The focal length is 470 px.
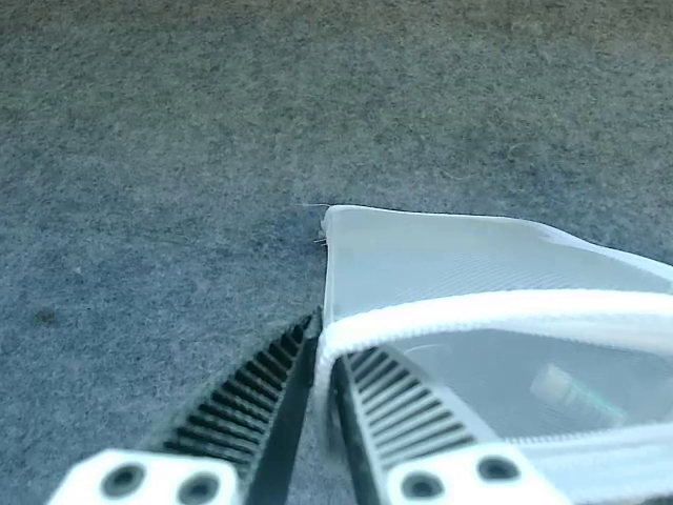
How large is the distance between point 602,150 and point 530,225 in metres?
0.080

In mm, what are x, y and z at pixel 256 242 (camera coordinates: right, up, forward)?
(-51, 6, 300)

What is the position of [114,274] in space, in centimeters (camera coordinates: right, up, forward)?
(-13.7, -1.3, 29.4)

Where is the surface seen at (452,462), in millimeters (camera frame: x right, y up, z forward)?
(18, -33, 75)

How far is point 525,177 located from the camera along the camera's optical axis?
0.314 metres

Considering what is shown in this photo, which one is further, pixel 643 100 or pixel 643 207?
pixel 643 100

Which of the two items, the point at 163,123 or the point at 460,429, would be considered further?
the point at 163,123

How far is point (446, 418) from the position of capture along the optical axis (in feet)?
0.293

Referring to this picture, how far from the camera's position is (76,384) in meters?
0.268

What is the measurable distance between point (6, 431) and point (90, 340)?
0.063 meters

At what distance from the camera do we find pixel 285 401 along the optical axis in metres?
0.100

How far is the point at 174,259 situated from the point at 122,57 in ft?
0.589

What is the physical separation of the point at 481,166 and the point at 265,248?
15.3cm

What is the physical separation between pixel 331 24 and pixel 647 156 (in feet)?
0.808

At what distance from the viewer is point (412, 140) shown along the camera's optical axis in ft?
1.076

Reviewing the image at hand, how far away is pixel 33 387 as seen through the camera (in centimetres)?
26.7

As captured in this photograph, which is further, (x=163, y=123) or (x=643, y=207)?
(x=163, y=123)

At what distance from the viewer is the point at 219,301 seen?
285mm

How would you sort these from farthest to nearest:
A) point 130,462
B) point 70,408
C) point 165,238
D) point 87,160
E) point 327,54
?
1. point 327,54
2. point 87,160
3. point 165,238
4. point 70,408
5. point 130,462

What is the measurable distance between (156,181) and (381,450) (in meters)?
0.281

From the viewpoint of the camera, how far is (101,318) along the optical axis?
0.927ft

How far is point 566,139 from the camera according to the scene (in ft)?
1.066

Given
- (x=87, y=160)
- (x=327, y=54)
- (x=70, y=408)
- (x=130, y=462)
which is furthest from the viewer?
(x=327, y=54)
